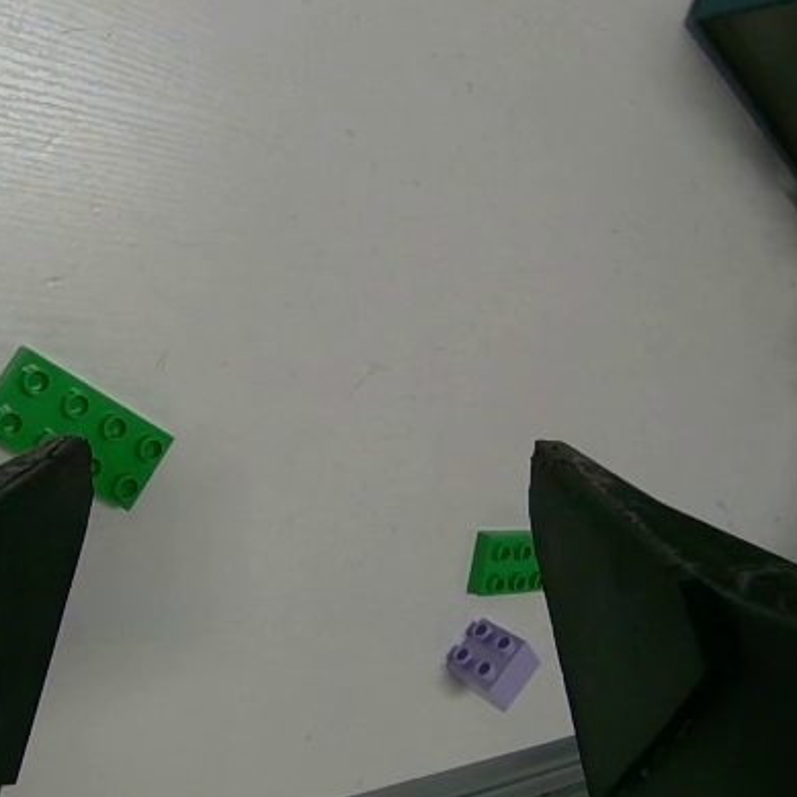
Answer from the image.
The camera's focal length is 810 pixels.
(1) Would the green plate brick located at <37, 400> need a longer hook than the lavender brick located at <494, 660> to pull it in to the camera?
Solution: no
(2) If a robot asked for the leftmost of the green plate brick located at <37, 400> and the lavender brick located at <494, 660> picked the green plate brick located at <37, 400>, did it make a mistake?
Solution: no
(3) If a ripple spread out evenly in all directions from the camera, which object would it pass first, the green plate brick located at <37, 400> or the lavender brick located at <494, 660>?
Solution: the green plate brick
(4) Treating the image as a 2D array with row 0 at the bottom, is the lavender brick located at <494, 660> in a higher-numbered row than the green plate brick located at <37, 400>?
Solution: no
